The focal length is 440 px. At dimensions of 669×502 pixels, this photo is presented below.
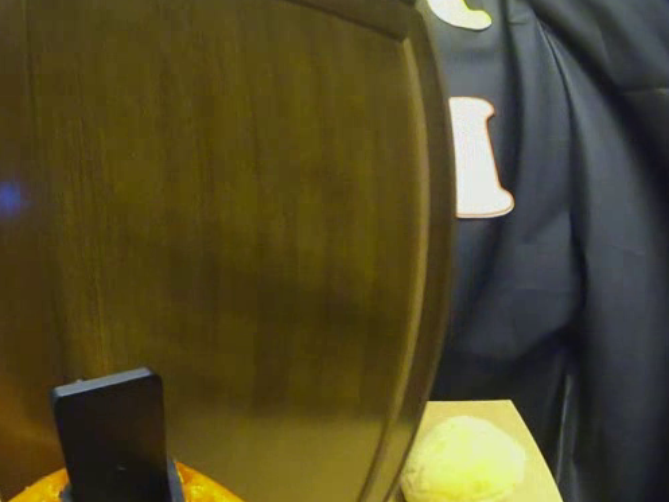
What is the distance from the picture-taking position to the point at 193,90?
143mm

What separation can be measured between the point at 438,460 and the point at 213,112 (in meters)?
0.512

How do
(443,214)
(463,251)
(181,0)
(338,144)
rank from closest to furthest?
(181,0) < (338,144) < (443,214) < (463,251)

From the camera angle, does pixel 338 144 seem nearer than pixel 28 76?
No

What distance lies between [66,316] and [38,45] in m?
0.102

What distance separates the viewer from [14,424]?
0.337ft

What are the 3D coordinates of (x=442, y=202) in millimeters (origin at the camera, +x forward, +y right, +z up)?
(263, 69, 33)

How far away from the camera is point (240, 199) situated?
6.39 inches

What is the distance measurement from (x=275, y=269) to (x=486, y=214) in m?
0.832

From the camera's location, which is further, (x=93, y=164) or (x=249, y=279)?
(x=249, y=279)

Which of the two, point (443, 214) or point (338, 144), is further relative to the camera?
point (443, 214)

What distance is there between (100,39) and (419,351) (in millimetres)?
259

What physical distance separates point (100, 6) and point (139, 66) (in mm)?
29

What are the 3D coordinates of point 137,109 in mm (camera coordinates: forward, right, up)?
(128, -61, 56)

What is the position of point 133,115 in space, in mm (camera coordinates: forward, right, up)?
(127, -62, 53)

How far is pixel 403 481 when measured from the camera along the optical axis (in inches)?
19.98

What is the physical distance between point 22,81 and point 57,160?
32mm

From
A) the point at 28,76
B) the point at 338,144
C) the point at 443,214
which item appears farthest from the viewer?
the point at 443,214

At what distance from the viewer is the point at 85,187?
0.382ft

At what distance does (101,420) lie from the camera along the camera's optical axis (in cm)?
9.0

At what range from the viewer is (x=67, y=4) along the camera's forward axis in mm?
102

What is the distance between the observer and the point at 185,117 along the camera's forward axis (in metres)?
0.142

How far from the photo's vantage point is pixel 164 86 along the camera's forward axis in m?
0.135
